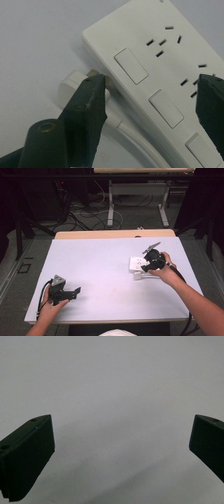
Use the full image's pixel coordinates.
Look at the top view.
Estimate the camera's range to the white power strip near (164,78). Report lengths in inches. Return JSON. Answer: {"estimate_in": 6.5}
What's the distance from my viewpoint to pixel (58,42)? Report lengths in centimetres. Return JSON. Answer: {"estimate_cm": 19.5}
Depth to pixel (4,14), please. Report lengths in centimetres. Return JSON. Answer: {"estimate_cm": 19.9}
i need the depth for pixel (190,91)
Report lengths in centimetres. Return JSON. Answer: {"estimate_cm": 16.3}
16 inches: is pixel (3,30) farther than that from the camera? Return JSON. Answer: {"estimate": false}
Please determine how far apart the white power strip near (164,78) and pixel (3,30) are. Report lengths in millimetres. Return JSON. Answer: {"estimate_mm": 151}
